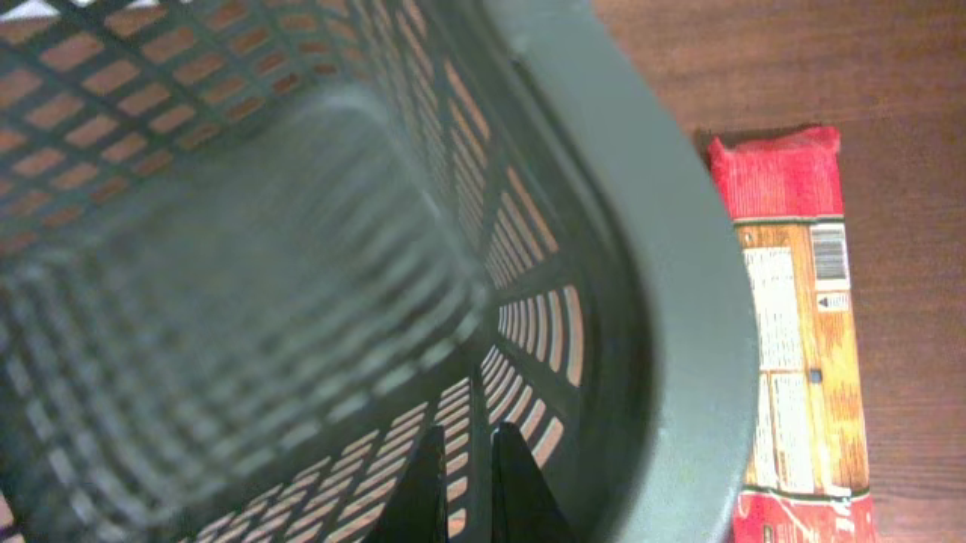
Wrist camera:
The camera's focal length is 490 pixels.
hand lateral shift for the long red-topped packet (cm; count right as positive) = 20.6
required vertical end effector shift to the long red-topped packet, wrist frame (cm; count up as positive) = -19.0
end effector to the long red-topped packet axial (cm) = 15.0
